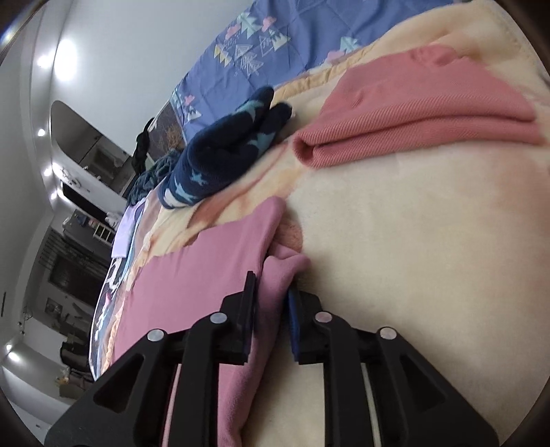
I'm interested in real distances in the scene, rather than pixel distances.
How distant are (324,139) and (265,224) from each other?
7.2 centimetres

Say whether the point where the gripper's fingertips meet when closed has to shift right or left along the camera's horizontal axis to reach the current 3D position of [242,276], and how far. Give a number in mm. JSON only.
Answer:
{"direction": "left", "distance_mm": 20}

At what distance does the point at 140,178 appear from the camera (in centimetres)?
121.8

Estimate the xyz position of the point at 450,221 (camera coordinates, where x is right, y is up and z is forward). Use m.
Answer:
(0.083, -0.001, 0.071)

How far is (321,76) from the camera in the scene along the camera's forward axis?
0.374 metres

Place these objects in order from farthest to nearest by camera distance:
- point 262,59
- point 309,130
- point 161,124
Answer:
point 161,124
point 262,59
point 309,130

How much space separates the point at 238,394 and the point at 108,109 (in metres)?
2.096

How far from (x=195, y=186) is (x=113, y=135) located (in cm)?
201.3

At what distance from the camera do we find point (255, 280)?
112 millimetres

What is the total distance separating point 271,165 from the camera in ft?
0.746

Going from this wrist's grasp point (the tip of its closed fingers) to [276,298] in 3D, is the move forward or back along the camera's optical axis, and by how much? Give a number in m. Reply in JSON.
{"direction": "back", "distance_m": 0.029}

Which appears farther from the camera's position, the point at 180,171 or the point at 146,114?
the point at 146,114

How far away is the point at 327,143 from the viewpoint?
14.1 centimetres

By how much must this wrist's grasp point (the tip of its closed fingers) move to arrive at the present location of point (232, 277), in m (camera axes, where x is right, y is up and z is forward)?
(-0.028, -0.003, 0.012)

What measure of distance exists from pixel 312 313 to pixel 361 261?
0.036 meters

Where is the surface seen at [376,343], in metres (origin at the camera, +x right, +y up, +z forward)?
(0.039, -0.045, 0.060)

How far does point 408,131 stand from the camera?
0.096 m

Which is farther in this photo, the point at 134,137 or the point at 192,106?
the point at 134,137

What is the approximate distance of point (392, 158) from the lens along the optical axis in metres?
0.113

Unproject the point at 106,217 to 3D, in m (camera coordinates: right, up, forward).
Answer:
(-2.715, 0.051, 2.655)

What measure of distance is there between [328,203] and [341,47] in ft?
2.399

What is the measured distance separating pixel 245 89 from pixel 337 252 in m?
0.898

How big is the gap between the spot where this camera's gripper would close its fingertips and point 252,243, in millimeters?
30

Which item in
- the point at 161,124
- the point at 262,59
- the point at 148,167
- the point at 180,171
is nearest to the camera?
the point at 180,171

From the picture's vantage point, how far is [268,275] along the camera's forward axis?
0.363ft

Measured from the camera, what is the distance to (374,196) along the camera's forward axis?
111mm

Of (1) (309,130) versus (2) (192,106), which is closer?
(1) (309,130)
